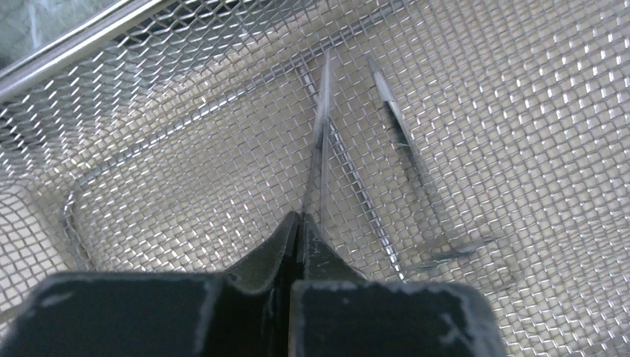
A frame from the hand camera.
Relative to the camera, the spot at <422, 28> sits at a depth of 5.5 in.
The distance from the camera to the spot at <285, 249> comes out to 3.8 in.
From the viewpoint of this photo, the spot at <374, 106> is 5.8 in away.
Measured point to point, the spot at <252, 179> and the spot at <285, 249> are 2.6 in apart.
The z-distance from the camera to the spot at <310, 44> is 5.7 in.
